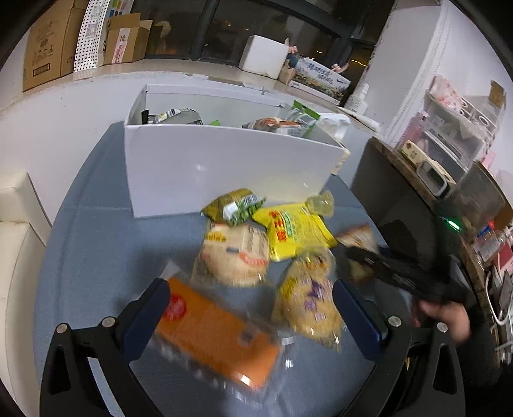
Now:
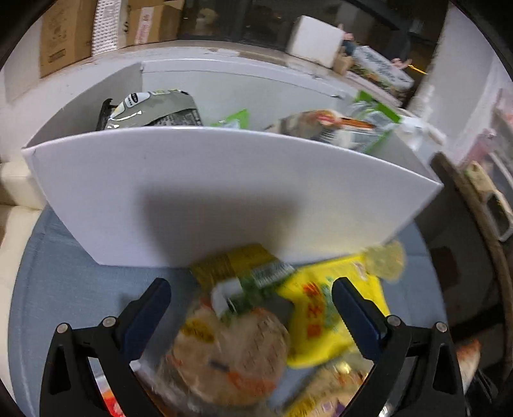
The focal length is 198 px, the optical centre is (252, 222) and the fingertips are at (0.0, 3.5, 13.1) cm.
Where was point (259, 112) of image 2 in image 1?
[227, 121]
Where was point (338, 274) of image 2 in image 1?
[290, 210]
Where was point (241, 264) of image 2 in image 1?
[236, 196]
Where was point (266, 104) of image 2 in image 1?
[232, 115]
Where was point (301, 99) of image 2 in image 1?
[255, 111]
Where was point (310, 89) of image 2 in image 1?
[260, 103]
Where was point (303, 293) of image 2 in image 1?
[270, 216]
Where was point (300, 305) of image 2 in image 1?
[270, 222]
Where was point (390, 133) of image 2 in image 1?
[313, 126]
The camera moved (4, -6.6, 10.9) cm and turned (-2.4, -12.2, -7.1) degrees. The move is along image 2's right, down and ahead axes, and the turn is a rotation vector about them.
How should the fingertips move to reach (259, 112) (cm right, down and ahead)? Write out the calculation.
In image 1: (227, 121)
Lens distortion: too large to triangulate
Depth ≈ 24.4 cm
Right of the camera ≈ 0.9 cm
Down from the camera ≈ -15.2 cm
Offset = (right, down, depth) − fingertips = (0.9, -15.2, 24.4) − (0.0, 3.5, 13.1) = (0.9, -18.7, 11.3) cm
Would the fingertips close on that exact spot? no
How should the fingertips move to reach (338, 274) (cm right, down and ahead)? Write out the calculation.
In image 1: (290, 210)
Lens distortion: too large to triangulate
Depth ≈ 15.9 cm
Right of the camera ≈ 7.6 cm
Down from the camera ≈ 4.6 cm
Offset = (right, down, depth) − fingertips = (7.6, 4.6, 15.9) − (0.0, 3.5, 13.1) = (7.6, 1.1, 2.8) cm
Would the fingertips close on that exact spot? no
